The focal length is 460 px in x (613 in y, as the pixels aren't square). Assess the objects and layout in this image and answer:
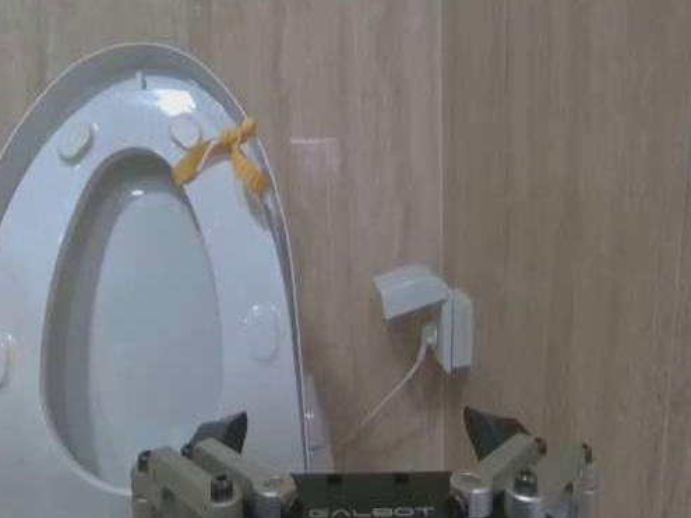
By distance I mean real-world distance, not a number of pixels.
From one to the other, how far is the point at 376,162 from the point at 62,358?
1.841 feet

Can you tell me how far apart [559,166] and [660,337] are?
18.2 cm

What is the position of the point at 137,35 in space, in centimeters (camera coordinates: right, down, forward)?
(-36.4, -29.3, 79.1)

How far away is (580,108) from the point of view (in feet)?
1.477

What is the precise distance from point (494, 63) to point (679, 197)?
34.6 centimetres

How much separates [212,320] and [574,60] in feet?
1.517

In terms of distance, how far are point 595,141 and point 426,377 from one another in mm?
513

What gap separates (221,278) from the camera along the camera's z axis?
1.693 ft

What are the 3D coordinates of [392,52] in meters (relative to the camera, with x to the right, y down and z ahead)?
(0.087, -0.285, 0.841)

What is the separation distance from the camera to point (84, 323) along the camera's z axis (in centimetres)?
54.1

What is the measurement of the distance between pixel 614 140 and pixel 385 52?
511mm

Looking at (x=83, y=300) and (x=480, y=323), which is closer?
(x=83, y=300)

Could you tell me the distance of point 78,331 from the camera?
0.537 metres

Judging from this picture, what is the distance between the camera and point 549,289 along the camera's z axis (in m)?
0.508

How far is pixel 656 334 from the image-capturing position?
35.6 centimetres

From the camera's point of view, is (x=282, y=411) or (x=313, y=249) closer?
(x=282, y=411)

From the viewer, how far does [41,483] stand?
488 mm

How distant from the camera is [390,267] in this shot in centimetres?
87.0

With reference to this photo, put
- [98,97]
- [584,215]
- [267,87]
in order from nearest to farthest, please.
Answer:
[584,215], [98,97], [267,87]

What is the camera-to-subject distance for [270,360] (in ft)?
1.634

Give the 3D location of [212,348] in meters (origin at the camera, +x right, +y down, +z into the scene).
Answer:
(-0.168, 0.084, 0.563)

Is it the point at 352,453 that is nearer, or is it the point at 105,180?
the point at 105,180

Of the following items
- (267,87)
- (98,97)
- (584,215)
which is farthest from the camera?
(267,87)
